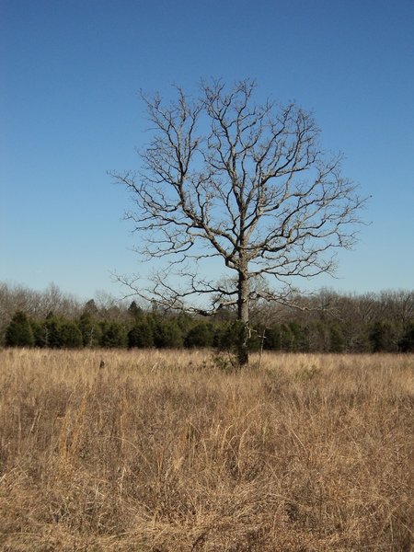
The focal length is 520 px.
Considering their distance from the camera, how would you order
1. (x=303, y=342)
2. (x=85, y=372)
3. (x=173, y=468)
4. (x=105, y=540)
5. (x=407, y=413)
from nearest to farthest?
(x=105, y=540), (x=173, y=468), (x=407, y=413), (x=85, y=372), (x=303, y=342)

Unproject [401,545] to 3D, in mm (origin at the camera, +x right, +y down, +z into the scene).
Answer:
(1072, 1483, 2844)

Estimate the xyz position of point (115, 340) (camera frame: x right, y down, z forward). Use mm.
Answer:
(-5651, 4004, 31859)

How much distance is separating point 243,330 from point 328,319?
28.2m

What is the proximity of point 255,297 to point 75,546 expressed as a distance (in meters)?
12.2

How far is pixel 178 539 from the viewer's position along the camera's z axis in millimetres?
2781

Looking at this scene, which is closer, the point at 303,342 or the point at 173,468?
the point at 173,468

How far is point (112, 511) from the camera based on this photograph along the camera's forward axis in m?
3.03

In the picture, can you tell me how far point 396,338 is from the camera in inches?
1375

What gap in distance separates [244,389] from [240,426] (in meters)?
2.22

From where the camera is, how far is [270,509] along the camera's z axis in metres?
3.13

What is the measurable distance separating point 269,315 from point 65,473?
12.2m

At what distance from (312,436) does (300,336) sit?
1205 inches

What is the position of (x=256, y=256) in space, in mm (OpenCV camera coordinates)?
(1391, -559, 14586)

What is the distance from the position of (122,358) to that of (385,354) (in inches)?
668

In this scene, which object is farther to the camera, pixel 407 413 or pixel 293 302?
pixel 293 302

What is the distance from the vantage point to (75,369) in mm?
9469

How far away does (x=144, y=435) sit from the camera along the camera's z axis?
4.40 metres

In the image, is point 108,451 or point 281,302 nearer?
point 108,451

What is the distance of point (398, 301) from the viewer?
6388 centimetres

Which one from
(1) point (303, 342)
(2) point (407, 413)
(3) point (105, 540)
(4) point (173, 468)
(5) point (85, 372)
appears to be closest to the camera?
(3) point (105, 540)

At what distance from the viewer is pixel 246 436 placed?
14.9ft

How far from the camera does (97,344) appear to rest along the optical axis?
32250mm
